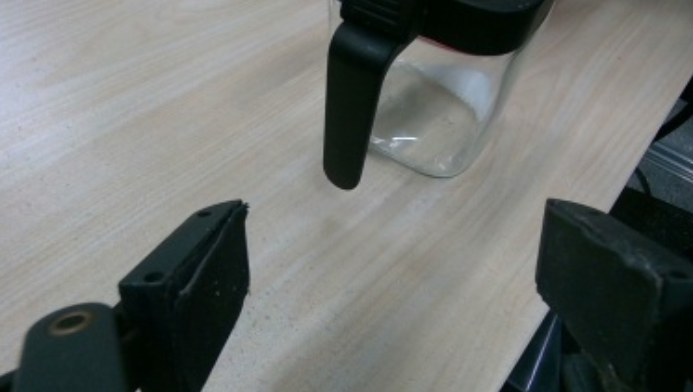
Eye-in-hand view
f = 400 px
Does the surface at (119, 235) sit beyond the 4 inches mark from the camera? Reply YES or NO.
YES
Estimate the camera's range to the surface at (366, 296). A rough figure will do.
6 inches
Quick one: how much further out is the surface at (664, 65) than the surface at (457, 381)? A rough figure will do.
5 inches
